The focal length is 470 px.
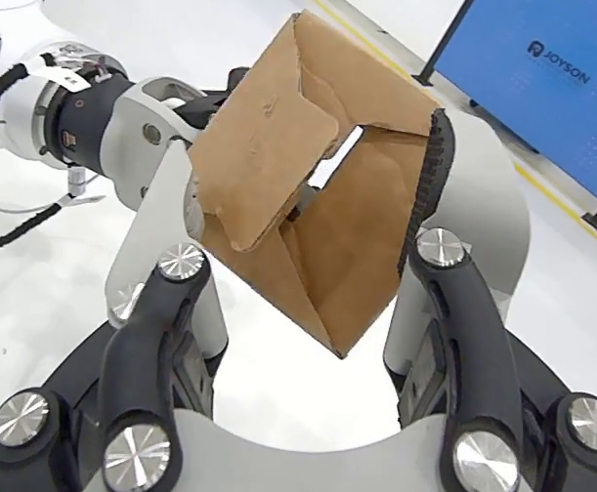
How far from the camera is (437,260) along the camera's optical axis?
86mm

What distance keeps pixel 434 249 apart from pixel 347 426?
0.374 metres

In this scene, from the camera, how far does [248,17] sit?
239.0cm

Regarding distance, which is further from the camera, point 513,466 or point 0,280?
point 0,280

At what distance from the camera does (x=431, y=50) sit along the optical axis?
263.9 centimetres

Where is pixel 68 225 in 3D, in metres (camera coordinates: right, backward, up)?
(-0.213, -0.454, 0.018)

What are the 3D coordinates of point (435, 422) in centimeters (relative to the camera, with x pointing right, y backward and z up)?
(1.8, -7.0, -2.4)

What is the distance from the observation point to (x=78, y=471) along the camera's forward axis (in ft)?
0.257

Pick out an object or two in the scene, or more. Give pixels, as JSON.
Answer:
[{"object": "carton", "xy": [321, 187]}]

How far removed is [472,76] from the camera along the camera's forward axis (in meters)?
2.571

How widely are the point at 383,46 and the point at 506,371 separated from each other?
3.082 m

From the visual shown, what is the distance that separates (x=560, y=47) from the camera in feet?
7.303

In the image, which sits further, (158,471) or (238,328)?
(238,328)

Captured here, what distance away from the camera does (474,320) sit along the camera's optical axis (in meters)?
0.078

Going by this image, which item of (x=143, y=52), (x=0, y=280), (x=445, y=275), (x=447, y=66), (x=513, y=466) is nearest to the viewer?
(x=513, y=466)

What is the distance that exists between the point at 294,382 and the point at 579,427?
38.0 cm

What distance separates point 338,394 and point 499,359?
1.279ft

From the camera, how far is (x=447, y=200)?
99 millimetres
